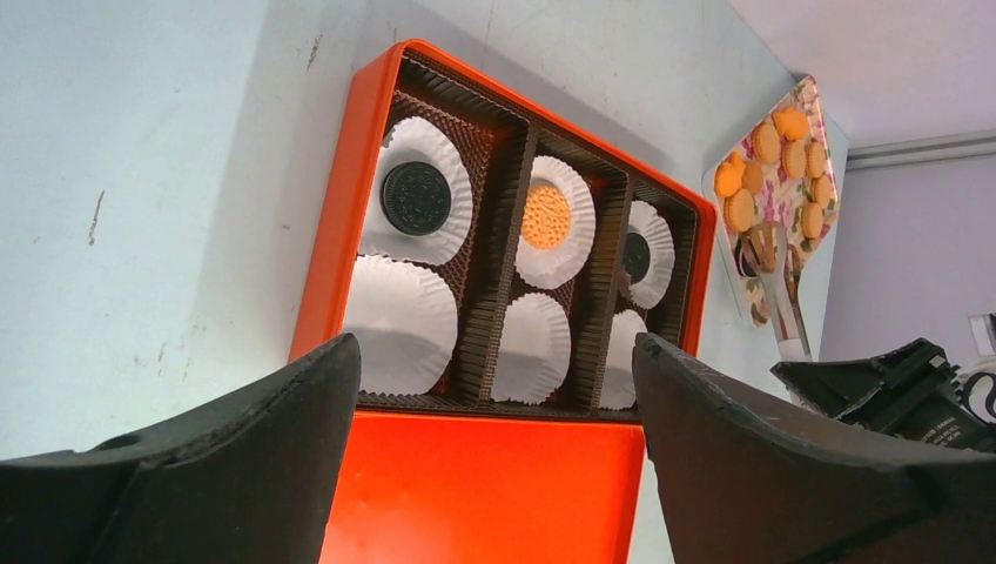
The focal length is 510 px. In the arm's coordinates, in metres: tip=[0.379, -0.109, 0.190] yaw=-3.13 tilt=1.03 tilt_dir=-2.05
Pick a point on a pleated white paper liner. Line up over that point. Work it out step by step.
Pleated white paper liner: pixel (419, 143)
Going straight down, the gripper lands at: (337, 315)
Error right in the image: about 0.067 m
Error up in the image: about 0.102 m
Image right, in the arm's axes = (cos(yaw), sin(yaw)) = (cos(-3.13), sin(-3.13)) = (-1.000, -0.012)
Image up, in the arm's axes = (-sin(yaw), cos(yaw)) = (0.012, -1.000)
Move = error right * image right + error up * image up = 0.067 * (-1.000, -0.012) + 0.102 * (0.012, -1.000) = (-0.066, -0.103) m
Goal = tip + move = (0.379, -0.109) + (-0.066, -0.103) = (0.313, -0.212) m
Distance to move = sqrt((-0.066)^2 + (-0.103)^2) = 0.122 m
Lined up to begin with (within 0.02 m)? 0.122 >= 0.02, so no
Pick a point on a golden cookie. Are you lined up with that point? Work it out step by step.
Golden cookie: pixel (547, 208)
Going straight down, the gripper lands at: (337, 315)
Error right in the image: about 0.173 m
Error up in the image: about 0.068 m
Image right, in the arm's axes = (cos(yaw), sin(yaw)) = (cos(-3.13), sin(-3.13)) = (-1.000, -0.012)
Image up, in the arm's axes = (-sin(yaw), cos(yaw)) = (0.012, -1.000)
Move = error right * image right + error up * image up = 0.173 * (-1.000, -0.012) + 0.068 * (0.012, -1.000) = (-0.172, -0.070) m
Goal = tip + move = (0.379, -0.109) + (-0.172, -0.070) = (0.207, -0.179) m
Distance to move = sqrt((-0.172)^2 + (-0.070)^2) = 0.186 m
Lined up (within 0.02 m)? 0.186 >= 0.02, so no
